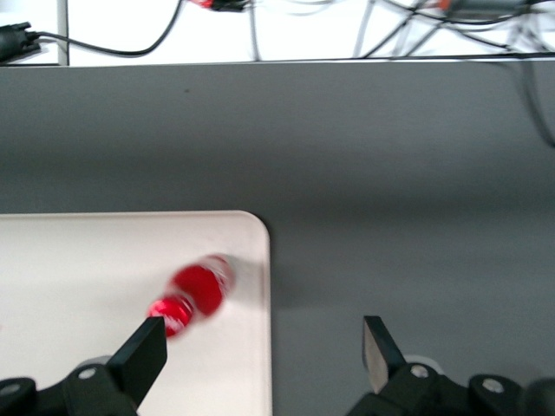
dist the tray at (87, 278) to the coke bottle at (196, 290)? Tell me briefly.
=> About 183 millimetres.
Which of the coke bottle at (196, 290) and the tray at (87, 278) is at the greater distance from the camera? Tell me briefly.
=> Farther: the tray
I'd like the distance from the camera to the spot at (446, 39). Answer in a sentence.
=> I'd estimate 450 millimetres.
